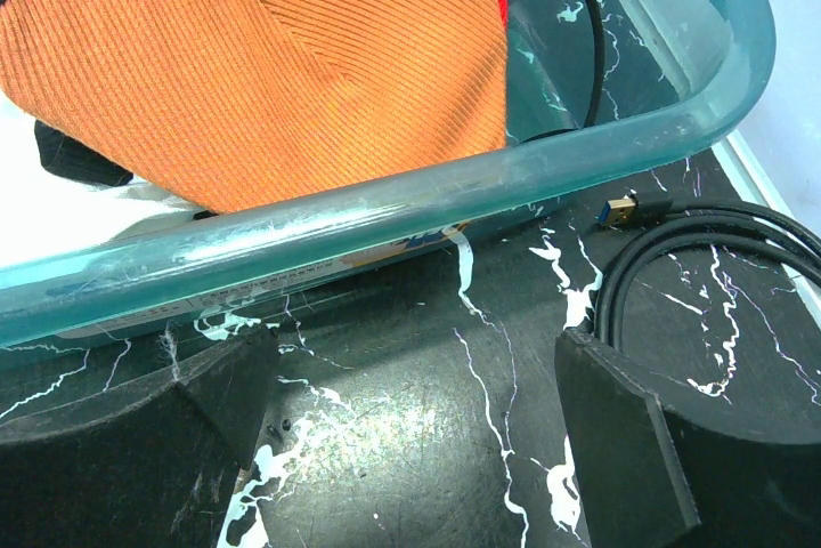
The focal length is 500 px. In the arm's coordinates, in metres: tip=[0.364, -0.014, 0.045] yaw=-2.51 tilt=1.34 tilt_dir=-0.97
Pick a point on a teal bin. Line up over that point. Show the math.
Teal bin: pixel (80, 299)
Going straight down, the gripper lands at: (403, 370)
Error right in the image ≈ -0.067 m
Error up in the image ≈ -0.013 m, ignoring height (the point only appears above the landing spot because of the viewpoint)
Image right, in the arm's axes = (cos(yaw), sin(yaw)) = (cos(-2.51), sin(-2.51)) = (-0.807, -0.590)
Image up, in the arm's axes = (-sin(yaw), cos(yaw)) = (0.590, -0.807)
Move = error right · image right + error up · image up = -0.067 · (-0.807, -0.590) + (-0.013) · (0.590, -0.807) = (0.046, 0.050) m
Goal = tip + move = (0.364, -0.014) + (0.046, 0.050) = (0.410, 0.036) m
Length of the move = √(0.046² + 0.050²) = 0.068 m
Lined up to begin with (within 0.02 m)? 0.068 ≥ 0.02, so no
